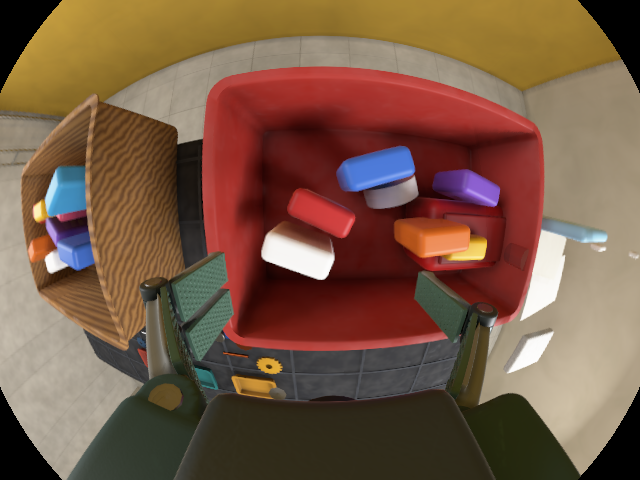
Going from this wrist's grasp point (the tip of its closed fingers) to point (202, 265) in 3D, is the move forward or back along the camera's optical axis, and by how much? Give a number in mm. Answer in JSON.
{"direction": "back", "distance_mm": 40}

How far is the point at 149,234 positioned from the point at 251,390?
585 mm

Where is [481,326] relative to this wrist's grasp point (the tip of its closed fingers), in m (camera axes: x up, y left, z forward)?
(-0.011, -0.091, -0.080)

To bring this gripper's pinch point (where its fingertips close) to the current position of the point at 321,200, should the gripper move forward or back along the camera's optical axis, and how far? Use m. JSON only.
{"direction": "forward", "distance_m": 0.099}

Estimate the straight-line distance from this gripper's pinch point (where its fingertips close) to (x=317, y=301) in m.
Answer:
0.209

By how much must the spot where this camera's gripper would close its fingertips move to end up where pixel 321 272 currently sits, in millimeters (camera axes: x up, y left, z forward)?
(0, 1, 87)

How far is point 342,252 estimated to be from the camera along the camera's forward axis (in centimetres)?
45.0

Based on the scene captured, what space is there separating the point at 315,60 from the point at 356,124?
1041 millimetres

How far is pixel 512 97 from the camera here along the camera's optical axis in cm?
91.8

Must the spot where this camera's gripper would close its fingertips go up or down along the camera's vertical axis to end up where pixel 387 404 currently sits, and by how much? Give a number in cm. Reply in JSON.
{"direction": "up", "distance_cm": 2.1}

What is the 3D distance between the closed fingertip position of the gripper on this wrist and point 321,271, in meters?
0.086

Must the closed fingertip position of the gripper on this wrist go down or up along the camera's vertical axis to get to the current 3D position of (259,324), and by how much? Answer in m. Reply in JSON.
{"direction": "down", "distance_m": 0.087}

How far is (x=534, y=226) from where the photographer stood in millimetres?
227

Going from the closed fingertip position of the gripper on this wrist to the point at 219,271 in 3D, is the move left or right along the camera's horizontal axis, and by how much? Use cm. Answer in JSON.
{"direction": "left", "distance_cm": 8.2}

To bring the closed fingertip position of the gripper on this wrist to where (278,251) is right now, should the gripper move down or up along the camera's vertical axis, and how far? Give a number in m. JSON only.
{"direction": "up", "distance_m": 0.026}

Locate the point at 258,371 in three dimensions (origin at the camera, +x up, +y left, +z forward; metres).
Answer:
(-0.405, 0.190, 0.549)

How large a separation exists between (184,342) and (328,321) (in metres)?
0.231

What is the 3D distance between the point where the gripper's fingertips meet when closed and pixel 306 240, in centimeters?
10.8

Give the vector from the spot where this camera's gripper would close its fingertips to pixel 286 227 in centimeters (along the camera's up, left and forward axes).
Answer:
(5.8, 5.0, 12.8)

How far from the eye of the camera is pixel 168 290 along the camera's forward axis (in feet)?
0.324
